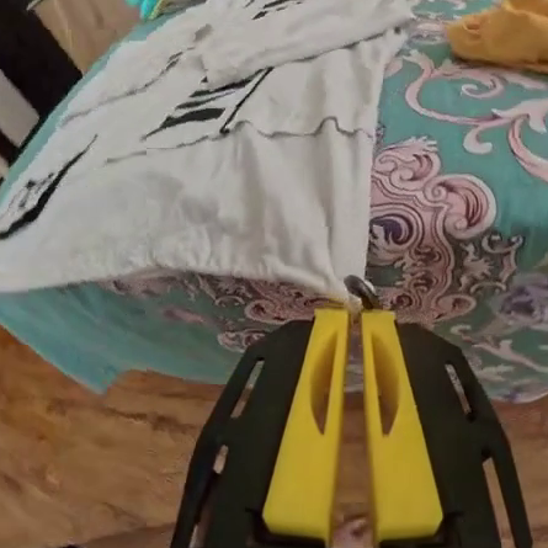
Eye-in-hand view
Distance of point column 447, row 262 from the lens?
18.8 centimeters
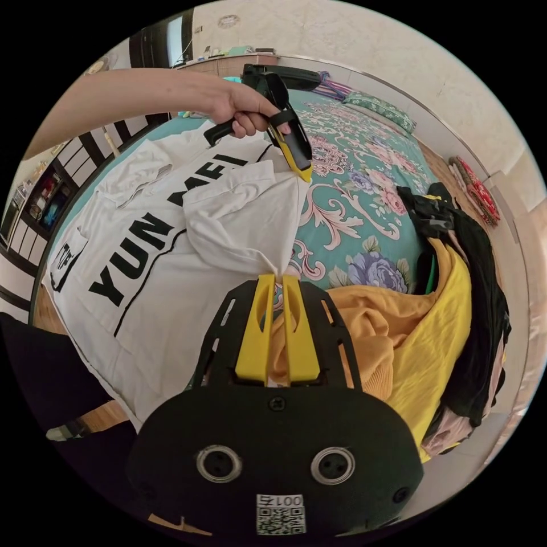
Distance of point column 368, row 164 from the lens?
31.5 centimeters
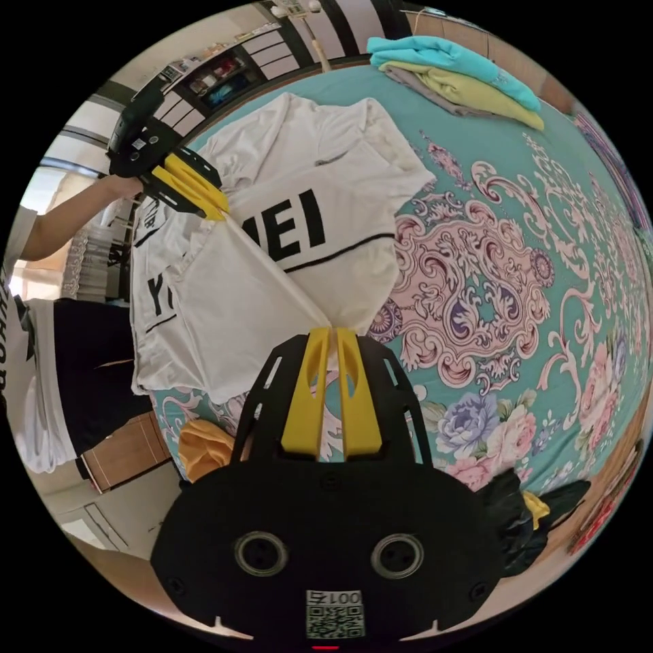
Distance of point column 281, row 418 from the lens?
6.6 centimeters
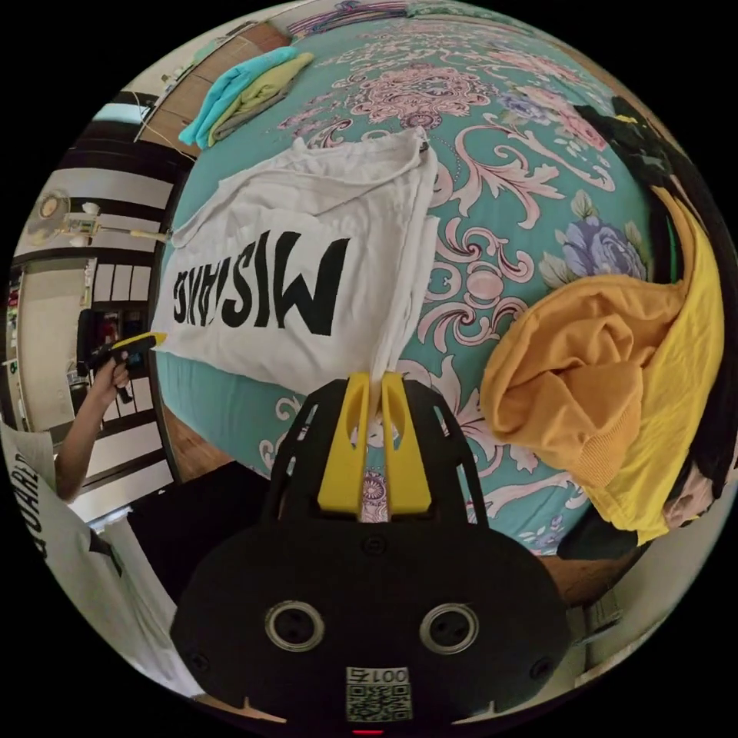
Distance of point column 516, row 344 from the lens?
13.3 centimeters
